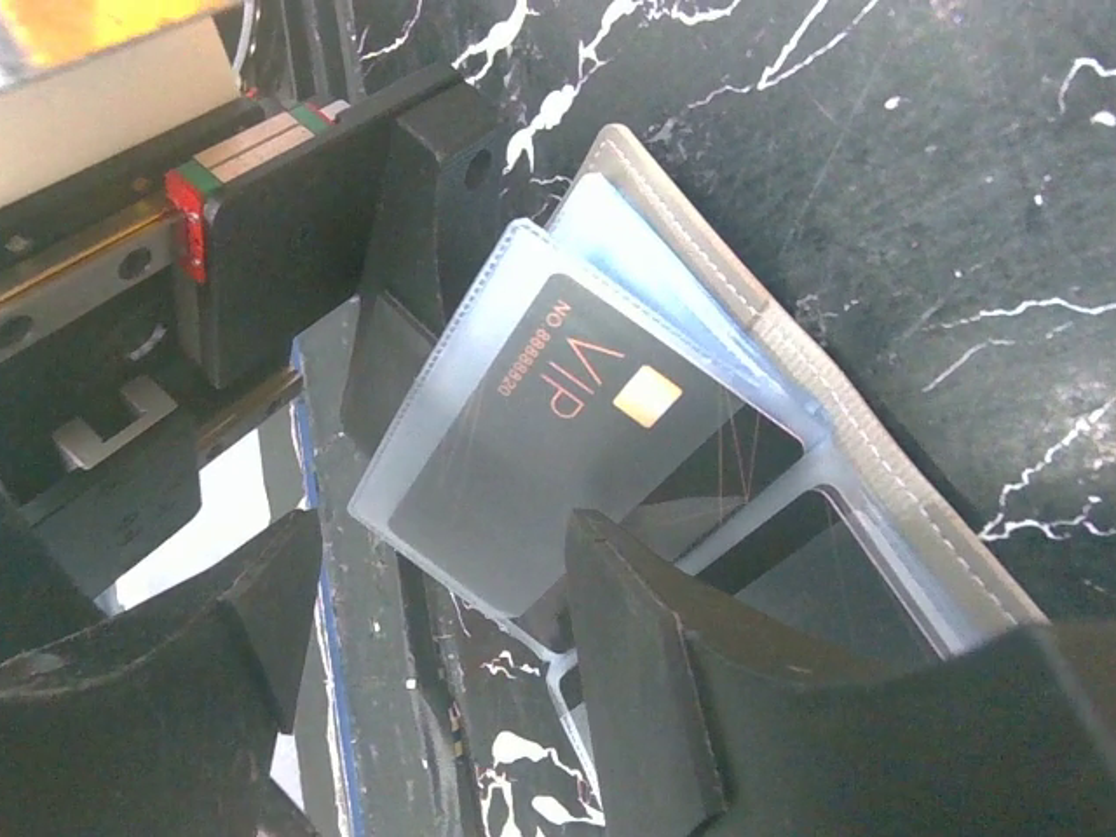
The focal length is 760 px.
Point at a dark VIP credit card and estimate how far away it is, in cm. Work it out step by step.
Pixel: (593, 408)
Endpoints: (471, 396), (628, 510)
Apparent size = sqrt((628 - 471)**2 + (510 - 396)**2) = 194 px
Actual size ~ 3.8 cm
Distance from the camera = focal length * actual size / apparent size = 760 * 3.8 / 194 = 14.9 cm
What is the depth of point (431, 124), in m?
0.13
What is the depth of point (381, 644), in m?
0.29
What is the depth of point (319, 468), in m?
0.33
